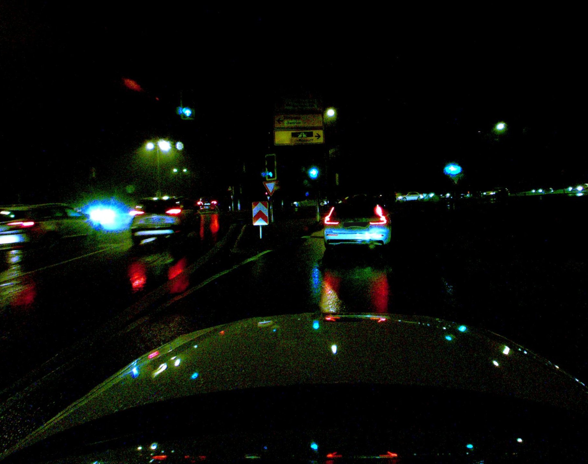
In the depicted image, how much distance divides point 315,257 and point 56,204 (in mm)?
8567

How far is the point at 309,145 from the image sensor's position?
17535mm

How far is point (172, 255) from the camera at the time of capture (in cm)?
1044

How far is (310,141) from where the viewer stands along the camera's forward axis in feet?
49.9

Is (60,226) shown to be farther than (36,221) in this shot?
Yes

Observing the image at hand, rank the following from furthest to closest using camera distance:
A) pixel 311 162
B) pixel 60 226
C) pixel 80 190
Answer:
pixel 311 162 → pixel 80 190 → pixel 60 226

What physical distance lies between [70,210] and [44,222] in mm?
1669

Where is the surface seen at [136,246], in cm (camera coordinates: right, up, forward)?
(-491, -42, 1080)

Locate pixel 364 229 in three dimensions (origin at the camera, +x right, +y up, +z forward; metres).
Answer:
(1.75, 0.06, 7.61)

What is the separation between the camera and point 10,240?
8.79 m

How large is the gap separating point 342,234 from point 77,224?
352 inches

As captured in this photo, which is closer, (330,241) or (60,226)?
(330,241)

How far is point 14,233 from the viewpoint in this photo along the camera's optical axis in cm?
887

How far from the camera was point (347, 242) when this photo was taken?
25.3ft

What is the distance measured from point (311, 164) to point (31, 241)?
30452 mm

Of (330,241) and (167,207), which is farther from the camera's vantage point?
(167,207)

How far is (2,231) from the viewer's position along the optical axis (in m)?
8.76

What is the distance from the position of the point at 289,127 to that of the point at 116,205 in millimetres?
7968

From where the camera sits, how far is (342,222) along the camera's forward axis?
7.68 meters

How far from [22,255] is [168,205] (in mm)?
3535

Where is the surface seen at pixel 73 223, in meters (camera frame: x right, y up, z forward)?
(-6.99, 0.33, 11.05)

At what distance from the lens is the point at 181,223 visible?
34.8 feet

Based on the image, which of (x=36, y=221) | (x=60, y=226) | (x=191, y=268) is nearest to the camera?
(x=191, y=268)
